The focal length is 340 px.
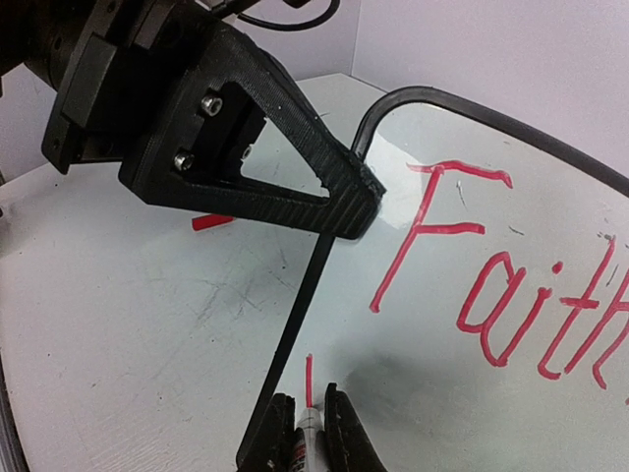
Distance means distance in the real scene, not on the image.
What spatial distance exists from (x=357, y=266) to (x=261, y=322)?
17.1 centimetres

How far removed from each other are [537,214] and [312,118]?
76 millimetres

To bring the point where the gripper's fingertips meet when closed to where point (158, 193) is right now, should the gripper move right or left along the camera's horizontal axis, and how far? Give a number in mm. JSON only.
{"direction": "left", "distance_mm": 53}

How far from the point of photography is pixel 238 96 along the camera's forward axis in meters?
0.11

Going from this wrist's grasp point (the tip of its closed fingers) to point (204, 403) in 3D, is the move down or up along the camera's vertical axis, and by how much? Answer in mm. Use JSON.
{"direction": "down", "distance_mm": 66}

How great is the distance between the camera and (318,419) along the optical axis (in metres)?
0.09

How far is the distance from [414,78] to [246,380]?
2.004 ft

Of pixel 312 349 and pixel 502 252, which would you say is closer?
pixel 502 252

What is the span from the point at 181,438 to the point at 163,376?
0.05m

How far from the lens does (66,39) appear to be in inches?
4.07

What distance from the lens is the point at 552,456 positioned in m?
0.09

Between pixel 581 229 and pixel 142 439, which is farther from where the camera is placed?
pixel 142 439

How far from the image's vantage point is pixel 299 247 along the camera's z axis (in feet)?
1.06

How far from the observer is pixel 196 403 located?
21.2 centimetres

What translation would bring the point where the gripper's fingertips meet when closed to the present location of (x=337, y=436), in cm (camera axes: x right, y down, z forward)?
(0.5, -0.5, -2.5)

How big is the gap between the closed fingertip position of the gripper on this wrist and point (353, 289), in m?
0.04

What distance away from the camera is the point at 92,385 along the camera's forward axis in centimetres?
20.7

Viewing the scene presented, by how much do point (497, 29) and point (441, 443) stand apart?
587 mm

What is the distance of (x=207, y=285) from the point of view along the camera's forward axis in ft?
0.93

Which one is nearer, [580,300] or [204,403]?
[580,300]

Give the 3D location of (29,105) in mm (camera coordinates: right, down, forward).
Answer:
(-389, -185, 342)

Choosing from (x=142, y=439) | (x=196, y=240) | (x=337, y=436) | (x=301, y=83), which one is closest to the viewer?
(x=337, y=436)

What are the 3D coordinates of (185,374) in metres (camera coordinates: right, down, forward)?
(-0.090, 0.101, 0.227)

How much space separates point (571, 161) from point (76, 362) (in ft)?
1.06

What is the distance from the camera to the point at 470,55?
0.49 metres

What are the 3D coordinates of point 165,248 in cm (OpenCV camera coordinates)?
(-13.6, 1.1, 30.8)

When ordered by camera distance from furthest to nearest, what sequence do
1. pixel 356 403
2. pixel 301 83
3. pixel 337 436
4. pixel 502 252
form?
1. pixel 301 83
2. pixel 356 403
3. pixel 502 252
4. pixel 337 436
